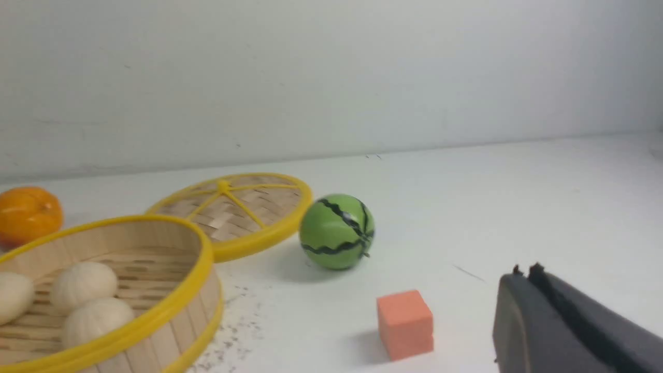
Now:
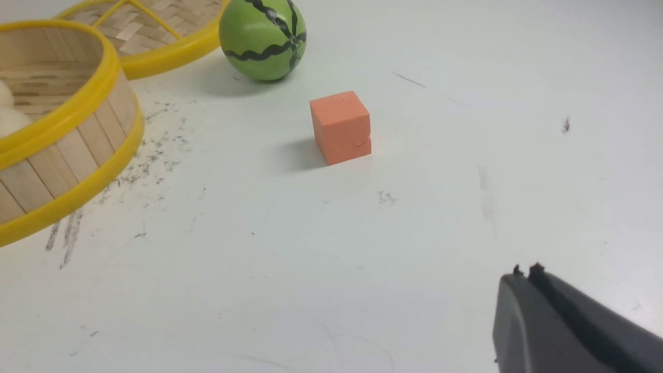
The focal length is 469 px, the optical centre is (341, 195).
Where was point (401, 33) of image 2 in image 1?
[461, 224]
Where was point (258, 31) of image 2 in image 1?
[333, 229]
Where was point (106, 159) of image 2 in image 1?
[188, 346]
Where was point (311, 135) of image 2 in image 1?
[375, 328]
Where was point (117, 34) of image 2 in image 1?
[210, 222]
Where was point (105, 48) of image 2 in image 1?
[203, 245]
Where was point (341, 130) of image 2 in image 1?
[405, 330]
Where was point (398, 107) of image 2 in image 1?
[460, 302]
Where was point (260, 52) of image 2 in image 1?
[333, 247]
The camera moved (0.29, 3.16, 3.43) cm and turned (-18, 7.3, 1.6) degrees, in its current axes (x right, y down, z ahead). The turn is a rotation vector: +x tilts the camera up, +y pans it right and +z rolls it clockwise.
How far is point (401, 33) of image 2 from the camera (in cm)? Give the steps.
In image 1: (461, 224)
Lens distortion: small
Without the rotation = (461, 224) rotated by (18, -7.3, -1.6) degrees = (400, 72)
Parallax in y = 72 - 33 = 39 px
Pixels from centre = 72 - 195 = -123 px
Depth = (focal length * move down - pixels from centre * move ahead) / parallax = (469 * 3.16 - (-123) * 3.43) / 39 = (1482.04 - (-421.89)) / 39 = 1903.93 / 39 = 48.8 cm
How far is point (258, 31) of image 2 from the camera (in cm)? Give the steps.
In image 1: (333, 229)
Lens distortion: small
Without the rotation = (333, 229) rotated by (18, -7.3, -1.6) degrees = (270, 80)
Parallax in y = 80 - 31 = 49 px
Pixels from centre = 80 - 195 = -115 px
Depth = (focal length * move down - pixels from centre * move ahead) / parallax = (469 * 3.16 - (-115) * 3.43) / 49 = (1482.04 - (-394.45)) / 49 = 1876.49 / 49 = 38.3 cm
